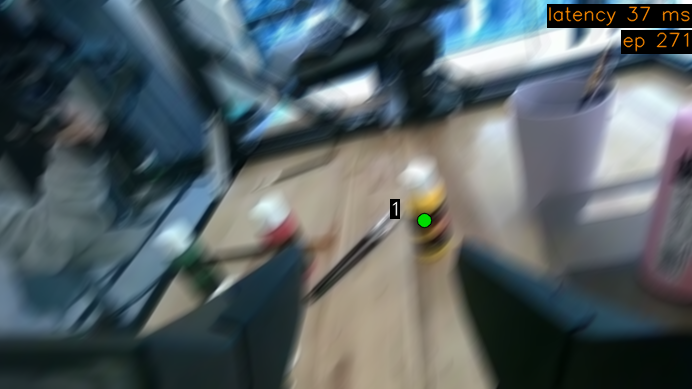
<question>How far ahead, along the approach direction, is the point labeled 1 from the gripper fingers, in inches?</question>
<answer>Looking down the gripper's axis, the fingertips are behind the point labeled 1 by 8.0 inches.</answer>
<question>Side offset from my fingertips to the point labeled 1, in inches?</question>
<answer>The off-center distance of the point labeled 1 from the gripper centerline is 2.2 inches right.</answer>
